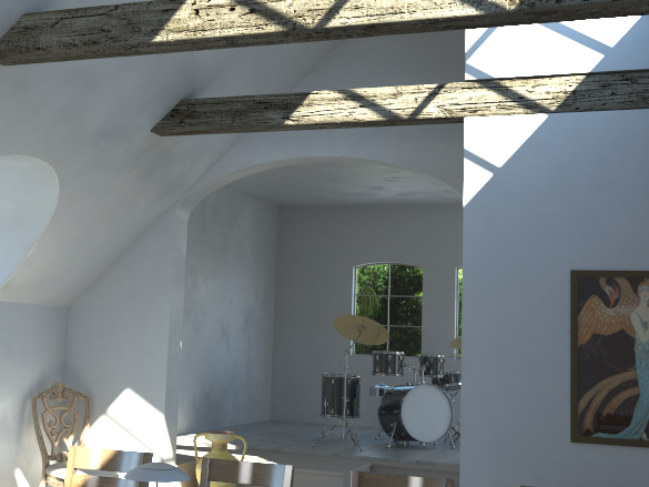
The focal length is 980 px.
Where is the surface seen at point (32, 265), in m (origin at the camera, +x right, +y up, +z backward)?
(-2.32, -0.18, -7.71)

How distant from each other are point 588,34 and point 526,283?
1633mm

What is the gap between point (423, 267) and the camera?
13088 millimetres

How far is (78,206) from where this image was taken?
7.46m

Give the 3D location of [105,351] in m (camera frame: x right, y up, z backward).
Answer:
(-1.93, -0.95, -8.61)

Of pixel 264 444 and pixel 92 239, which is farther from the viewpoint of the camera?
pixel 264 444

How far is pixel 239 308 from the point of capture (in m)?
12.5

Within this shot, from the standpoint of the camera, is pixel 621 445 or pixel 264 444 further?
pixel 264 444

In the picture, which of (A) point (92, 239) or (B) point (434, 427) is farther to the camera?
(B) point (434, 427)

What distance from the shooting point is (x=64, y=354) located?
871 centimetres

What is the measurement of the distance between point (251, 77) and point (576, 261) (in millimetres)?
2939

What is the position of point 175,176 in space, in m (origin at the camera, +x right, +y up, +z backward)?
(-1.24, 0.56, -8.15)

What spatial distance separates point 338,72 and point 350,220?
5.39 metres

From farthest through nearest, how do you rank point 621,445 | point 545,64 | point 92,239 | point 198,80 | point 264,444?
point 264,444
point 92,239
point 198,80
point 545,64
point 621,445

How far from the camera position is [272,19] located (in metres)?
4.88

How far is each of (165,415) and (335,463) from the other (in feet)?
5.85

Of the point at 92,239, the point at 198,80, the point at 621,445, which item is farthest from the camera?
the point at 92,239

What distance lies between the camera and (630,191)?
20.2ft

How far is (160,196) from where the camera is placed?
27.1 feet

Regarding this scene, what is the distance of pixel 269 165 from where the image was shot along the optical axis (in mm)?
8452

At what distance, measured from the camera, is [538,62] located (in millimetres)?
6422

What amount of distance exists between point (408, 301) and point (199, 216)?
334 cm

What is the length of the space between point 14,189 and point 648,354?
177 inches
